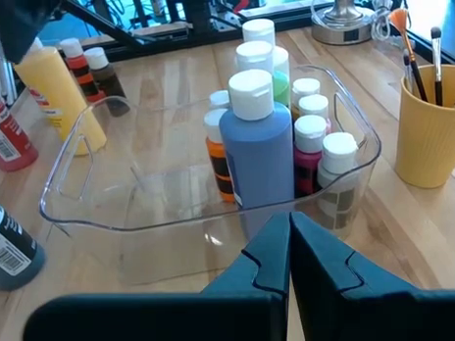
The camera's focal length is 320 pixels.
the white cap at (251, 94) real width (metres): 0.027
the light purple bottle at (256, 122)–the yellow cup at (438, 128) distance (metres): 0.172
